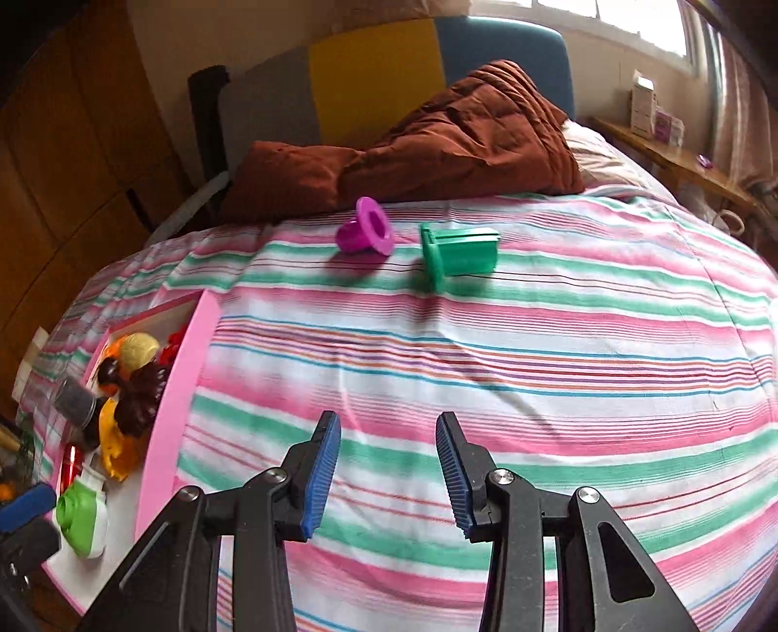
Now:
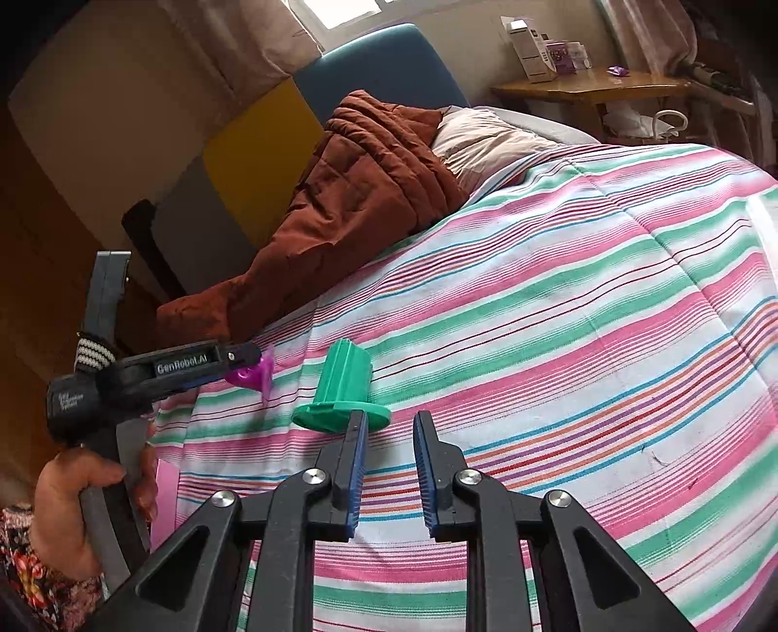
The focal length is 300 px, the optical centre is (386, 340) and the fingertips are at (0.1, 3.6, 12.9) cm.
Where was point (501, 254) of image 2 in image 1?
[623, 242]
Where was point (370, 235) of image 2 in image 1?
[515, 175]
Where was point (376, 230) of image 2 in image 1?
[521, 174]
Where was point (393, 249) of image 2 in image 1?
[526, 196]
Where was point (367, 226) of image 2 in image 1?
[519, 166]
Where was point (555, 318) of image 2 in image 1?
[657, 296]
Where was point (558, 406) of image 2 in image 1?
[664, 347]
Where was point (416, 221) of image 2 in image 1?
[549, 185]
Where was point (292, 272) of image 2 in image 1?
[440, 166]
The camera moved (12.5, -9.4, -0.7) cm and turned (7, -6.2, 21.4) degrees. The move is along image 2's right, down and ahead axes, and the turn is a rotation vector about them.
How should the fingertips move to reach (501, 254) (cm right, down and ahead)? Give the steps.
Same point in image 1: (623, 242)
Lens distortion: too large to triangulate
Depth ~ 22.8 cm
Right of the camera ~ 9.5 cm
Down from the camera ~ -7.1 cm
Offset = (right, down, depth) - fingertips = (9.5, -7.1, 22.8) - (0.1, 3.6, 12.9) = (9.4, -10.7, 9.9) cm
Between the fingers? no
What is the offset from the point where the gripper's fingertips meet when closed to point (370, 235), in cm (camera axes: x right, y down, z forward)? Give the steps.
Same point in image 1: (515, 175)
Lens distortion: too large to triangulate
Depth ~ 30.4 cm
Right of the camera ~ -1.7 cm
Down from the camera ~ -11.1 cm
Offset = (right, down, depth) - fingertips = (-1.7, -11.1, 30.4) - (0.1, 3.6, 12.9) = (-1.8, -14.7, 17.5) cm
Between the fingers? no
